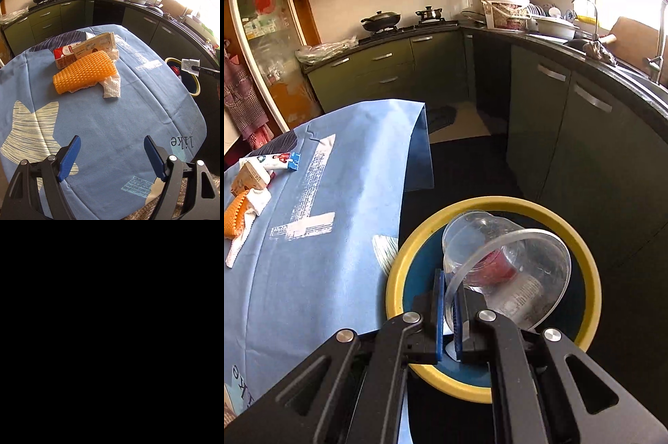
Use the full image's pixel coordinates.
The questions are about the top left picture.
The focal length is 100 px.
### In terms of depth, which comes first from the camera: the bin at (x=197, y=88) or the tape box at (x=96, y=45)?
The tape box is closer.

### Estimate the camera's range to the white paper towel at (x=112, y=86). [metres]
The depth is 0.222 m.

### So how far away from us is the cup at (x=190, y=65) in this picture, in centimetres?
The depth is 29.6 cm.

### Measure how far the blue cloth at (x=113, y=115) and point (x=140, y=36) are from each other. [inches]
It's about 36.6 in.

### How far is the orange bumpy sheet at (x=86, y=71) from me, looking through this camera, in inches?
The depth is 8.1 in.

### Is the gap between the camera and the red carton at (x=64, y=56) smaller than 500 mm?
yep

